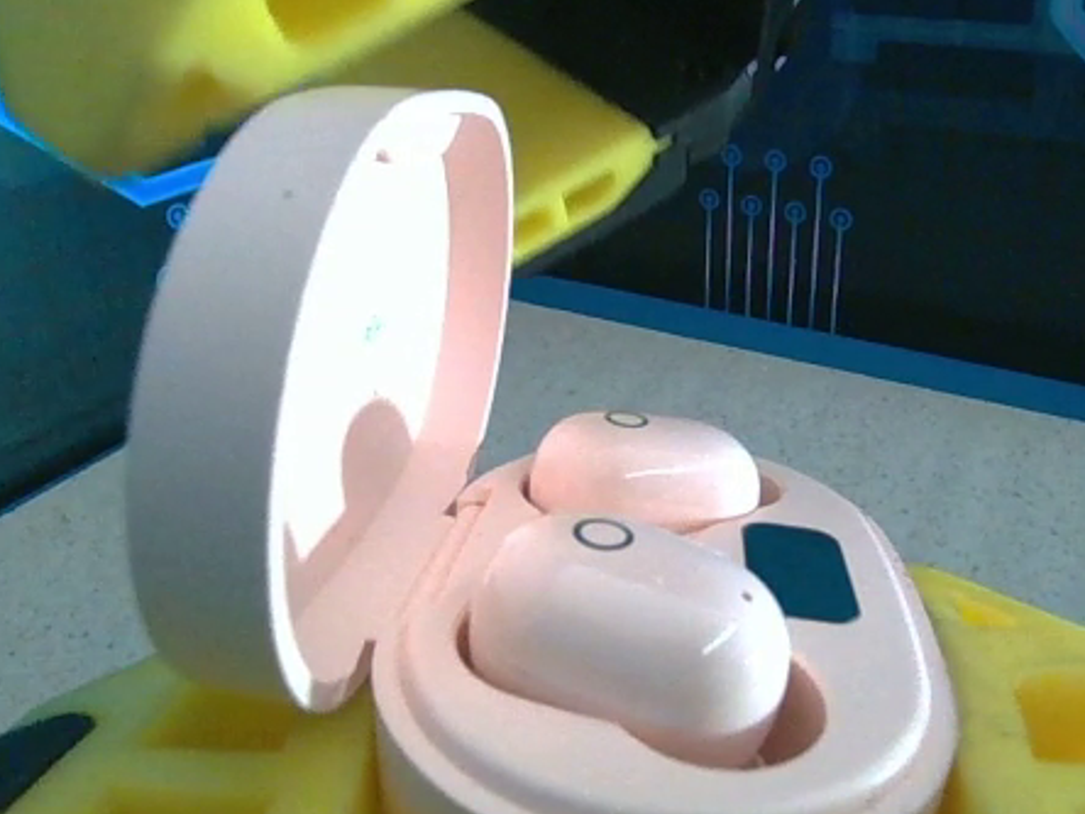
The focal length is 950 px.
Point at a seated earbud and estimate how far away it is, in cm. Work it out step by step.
Pixel: (619, 622)
Opposite edges: (488, 573), (784, 688)
Apparent size = sqrt((784 - 488)**2 + (688 - 573)**2) = 318 px
Real size ~ 1.9 cm
Depth = focal length * real size / apparent size = 950 * 1.9 / 318 = 5.7 cm
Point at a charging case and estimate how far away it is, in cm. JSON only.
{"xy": [316, 534], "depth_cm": 7.0}
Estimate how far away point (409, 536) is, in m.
0.08
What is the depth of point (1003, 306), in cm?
68.7
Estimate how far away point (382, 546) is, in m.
0.08
